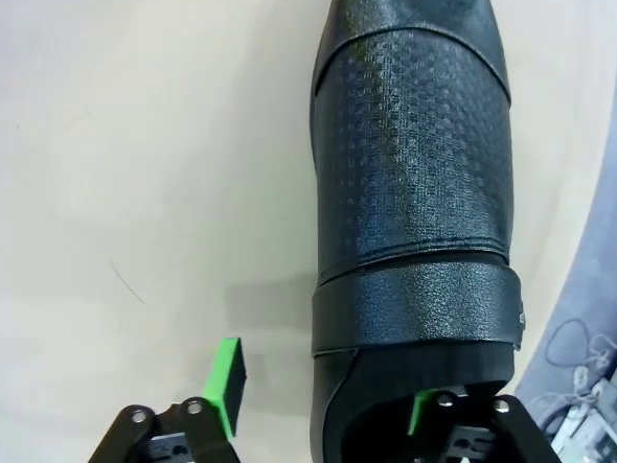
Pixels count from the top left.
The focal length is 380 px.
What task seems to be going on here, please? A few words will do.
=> Gripping a black shoe by its opening
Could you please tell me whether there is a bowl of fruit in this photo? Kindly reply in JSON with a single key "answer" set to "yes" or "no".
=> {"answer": "no"}
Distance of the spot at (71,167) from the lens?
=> 16.6 cm
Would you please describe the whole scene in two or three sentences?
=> A black, leather-like item that looks like a shoe, with a textured panel and a band across it, lies on a pale surface with a curved edge. Two black gripper fingers with green pads reach in from the bottom, one of them at the item's dark opening. Some white cables and other items can be seen off to the right, beyond the edge of the surface.
